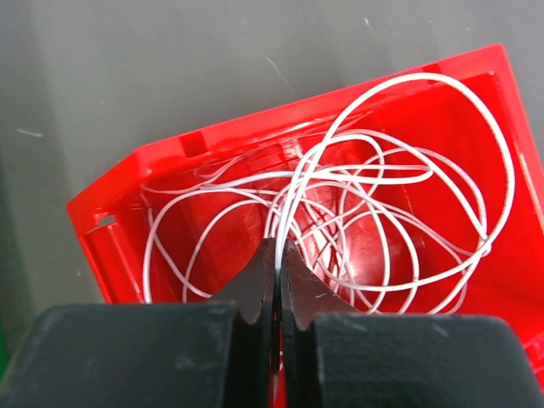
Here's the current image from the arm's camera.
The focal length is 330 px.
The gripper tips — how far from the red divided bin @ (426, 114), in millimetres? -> Roughly 93 millimeters
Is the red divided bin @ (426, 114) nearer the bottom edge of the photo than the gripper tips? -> No
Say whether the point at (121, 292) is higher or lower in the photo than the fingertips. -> Lower
